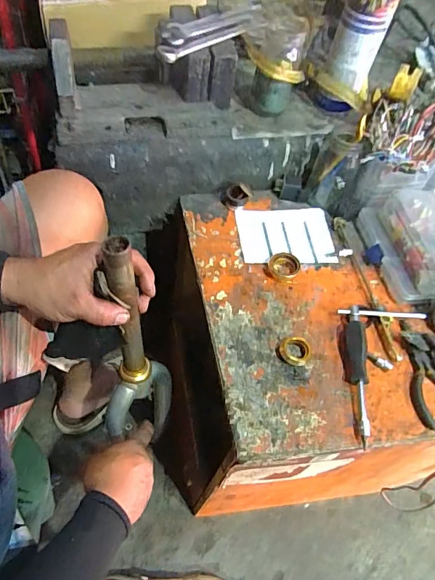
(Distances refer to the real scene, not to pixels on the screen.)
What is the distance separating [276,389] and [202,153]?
37.9 centimetres

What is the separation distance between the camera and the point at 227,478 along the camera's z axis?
0.543 meters

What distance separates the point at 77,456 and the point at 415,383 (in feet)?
2.234

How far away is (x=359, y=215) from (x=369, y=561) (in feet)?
2.263

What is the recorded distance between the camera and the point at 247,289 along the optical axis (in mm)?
603

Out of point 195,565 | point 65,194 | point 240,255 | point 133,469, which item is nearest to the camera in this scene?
point 133,469

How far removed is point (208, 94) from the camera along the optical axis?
2.177ft

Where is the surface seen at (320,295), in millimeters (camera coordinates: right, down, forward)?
(140, 15, 613)

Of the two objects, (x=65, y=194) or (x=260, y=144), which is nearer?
(x=65, y=194)

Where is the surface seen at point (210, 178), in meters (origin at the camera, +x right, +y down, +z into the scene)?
(-0.017, -0.165, 0.702)

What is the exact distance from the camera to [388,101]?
2.234 feet

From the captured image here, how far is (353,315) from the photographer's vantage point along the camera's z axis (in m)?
0.576

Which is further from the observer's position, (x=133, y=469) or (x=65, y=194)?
(x=65, y=194)

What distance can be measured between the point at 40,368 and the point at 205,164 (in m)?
0.397

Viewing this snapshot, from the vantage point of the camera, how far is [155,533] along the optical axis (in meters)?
0.780

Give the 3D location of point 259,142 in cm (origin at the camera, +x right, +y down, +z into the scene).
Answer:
(5.6, -21.1, 69.8)

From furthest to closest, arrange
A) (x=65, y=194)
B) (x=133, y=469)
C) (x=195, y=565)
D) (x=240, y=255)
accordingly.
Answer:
(x=195, y=565), (x=240, y=255), (x=65, y=194), (x=133, y=469)

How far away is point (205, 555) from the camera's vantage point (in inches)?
30.04

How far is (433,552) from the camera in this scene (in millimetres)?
852

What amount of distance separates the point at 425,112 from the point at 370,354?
1.195ft

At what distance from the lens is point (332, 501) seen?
0.883 m

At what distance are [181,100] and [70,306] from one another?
0.388 meters

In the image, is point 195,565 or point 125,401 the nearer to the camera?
point 125,401
